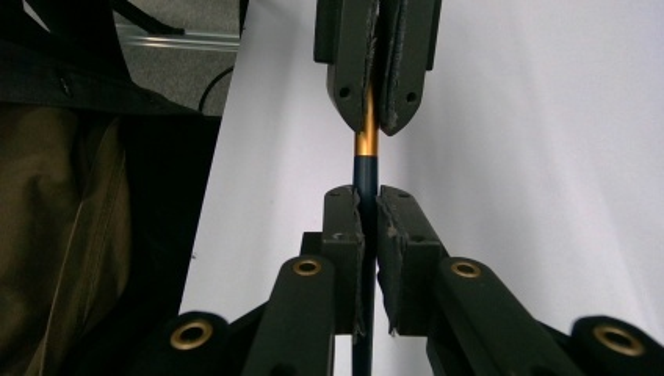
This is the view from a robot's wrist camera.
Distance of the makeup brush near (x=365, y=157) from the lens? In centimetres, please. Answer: 8.9 cm
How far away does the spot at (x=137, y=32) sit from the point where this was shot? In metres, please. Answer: 1.235 m
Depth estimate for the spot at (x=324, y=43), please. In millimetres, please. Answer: 94 mm
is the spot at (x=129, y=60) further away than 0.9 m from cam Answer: yep
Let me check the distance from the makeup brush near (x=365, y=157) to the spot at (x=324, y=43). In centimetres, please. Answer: 3.4 cm
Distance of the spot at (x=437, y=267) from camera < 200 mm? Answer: yep
